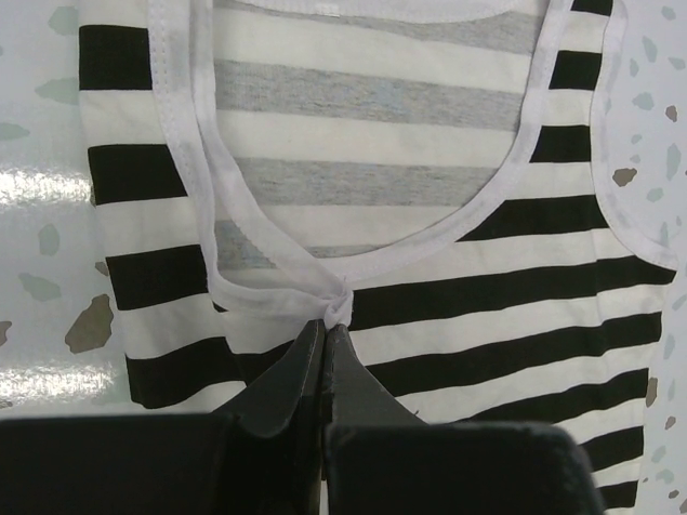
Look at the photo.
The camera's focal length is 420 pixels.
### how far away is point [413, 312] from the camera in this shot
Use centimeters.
21 centimeters or so.

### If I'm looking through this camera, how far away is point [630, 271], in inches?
Depth: 10 inches.

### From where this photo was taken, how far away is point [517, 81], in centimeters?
About 21 centimeters from the camera.

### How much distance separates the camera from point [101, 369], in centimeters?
Its depth is about 17 centimeters.

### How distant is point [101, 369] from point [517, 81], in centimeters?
Roughly 24 centimeters in a straight line.

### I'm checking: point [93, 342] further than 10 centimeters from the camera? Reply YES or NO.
YES.

